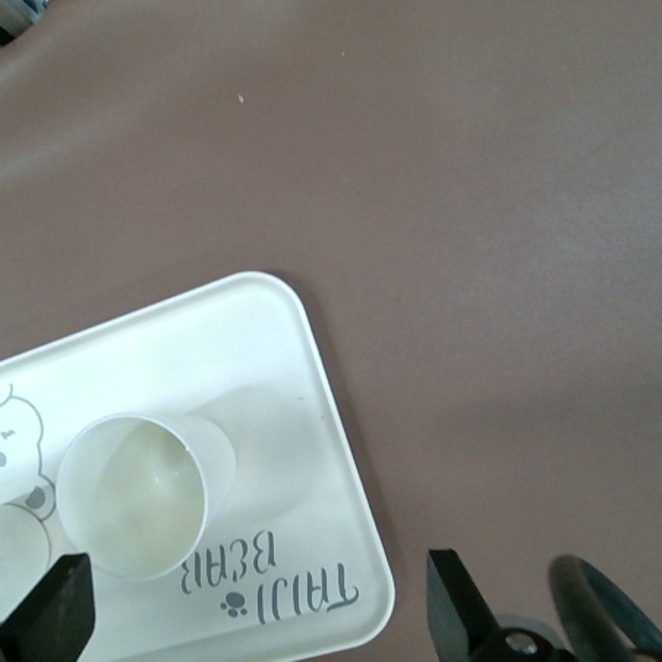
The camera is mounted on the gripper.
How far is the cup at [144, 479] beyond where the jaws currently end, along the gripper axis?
Something like 16.2 cm.

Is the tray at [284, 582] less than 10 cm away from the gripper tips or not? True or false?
False

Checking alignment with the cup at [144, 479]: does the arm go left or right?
Left, no doubt.

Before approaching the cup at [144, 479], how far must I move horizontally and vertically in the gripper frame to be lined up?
You'd move 7.6 cm to the left and 3.2 cm down.

